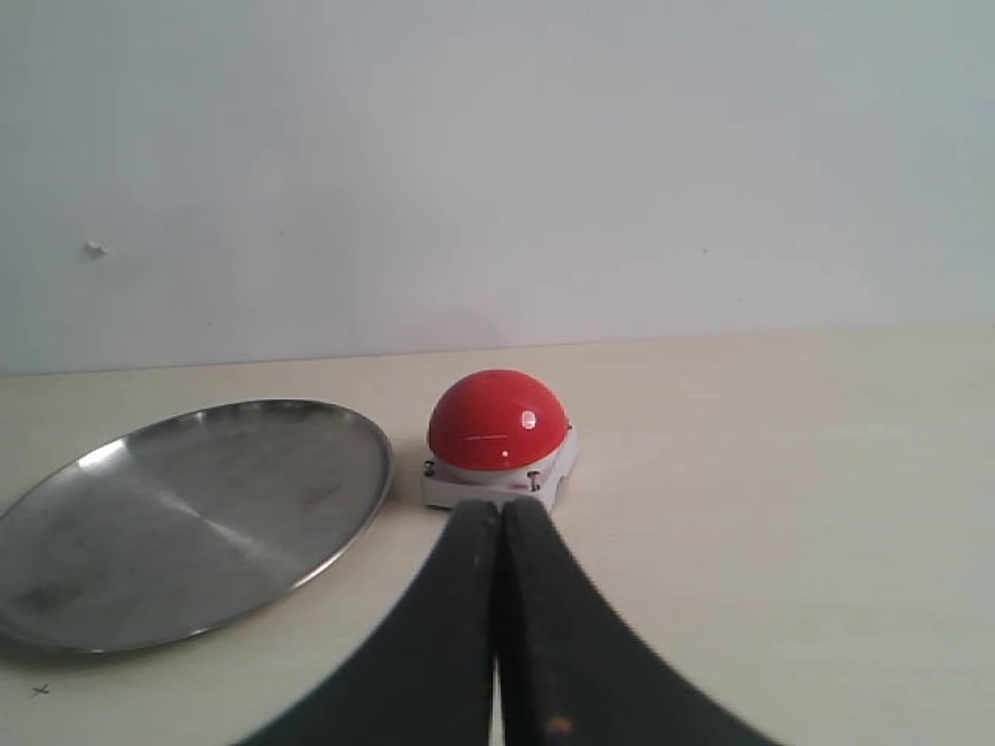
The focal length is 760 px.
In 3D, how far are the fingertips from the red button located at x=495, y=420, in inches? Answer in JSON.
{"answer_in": 13.6}

